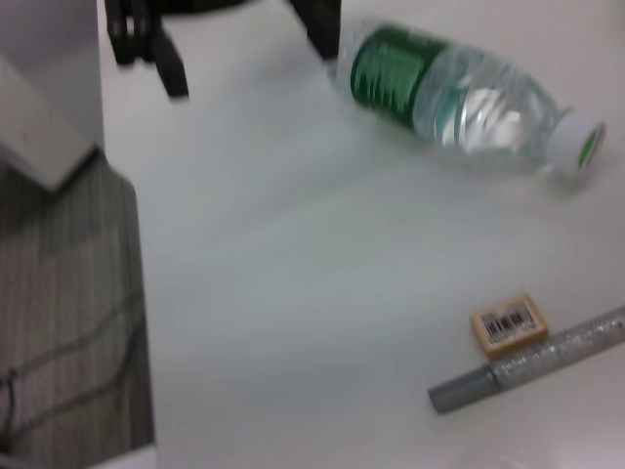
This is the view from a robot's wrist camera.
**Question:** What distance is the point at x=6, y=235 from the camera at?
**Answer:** 63.0 inches

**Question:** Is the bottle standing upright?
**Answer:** No, it's lying on its side

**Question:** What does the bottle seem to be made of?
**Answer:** Clear plastic

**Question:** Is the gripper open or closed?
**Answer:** Open

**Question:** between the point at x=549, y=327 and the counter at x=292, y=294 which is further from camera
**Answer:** The counter at x=292, y=294

